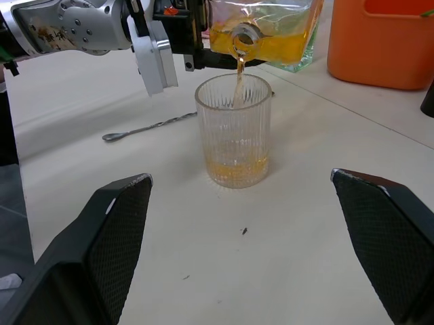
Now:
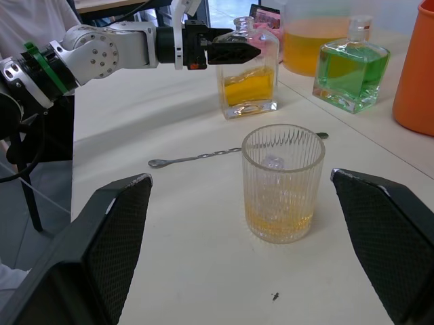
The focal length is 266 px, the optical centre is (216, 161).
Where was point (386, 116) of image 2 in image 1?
[322, 72]
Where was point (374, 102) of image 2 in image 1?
[311, 61]
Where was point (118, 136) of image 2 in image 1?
[64, 118]
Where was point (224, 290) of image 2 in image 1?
[196, 236]
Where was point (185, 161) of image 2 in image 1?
[140, 132]
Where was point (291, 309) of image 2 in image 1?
[260, 239]
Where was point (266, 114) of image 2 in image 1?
hidden
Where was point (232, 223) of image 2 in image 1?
[195, 179]
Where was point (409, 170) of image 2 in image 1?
[346, 113]
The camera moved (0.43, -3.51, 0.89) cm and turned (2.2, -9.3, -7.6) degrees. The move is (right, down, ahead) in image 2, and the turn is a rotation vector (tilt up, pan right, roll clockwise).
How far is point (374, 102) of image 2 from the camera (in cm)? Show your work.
Match in image 1: (311, 61)
Lens distortion: small
Corrected for the turn = (311, 61) rotated by (-2.2, 9.3, 7.6) degrees = (374, 82)
Parallax in y = 82 − 102 = -20 px
Pixels from centre = 82 − 161 = -79 px
Depth = (focal length × move down − pixels from centre × move ahead) ÷ parallax = (266 × (-3.51) − (-79) × 0.89) ÷ (-20) = (-933.66 − (-70.31)) ÷ (-20) = -863.35 ÷ (-20) = 43.2 cm
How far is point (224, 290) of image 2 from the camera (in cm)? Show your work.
Match in image 1: (196, 236)
Lens distortion: small
Corrected for the turn = (196, 236) rotated by (-2.2, 9.3, 7.6) degrees = (229, 246)
Parallax in y = 246 − 290 = -44 px
Pixels from centre = 246 − 161 = 85 px
Depth = (focal length × move down − pixels from centre × move ahead) ÷ parallax = (266 × (-3.51) − 85 × 0.89) ÷ (-44) = (-933.66 − 75.65) ÷ (-44) = -1009.31 ÷ (-44) = 22.9 cm
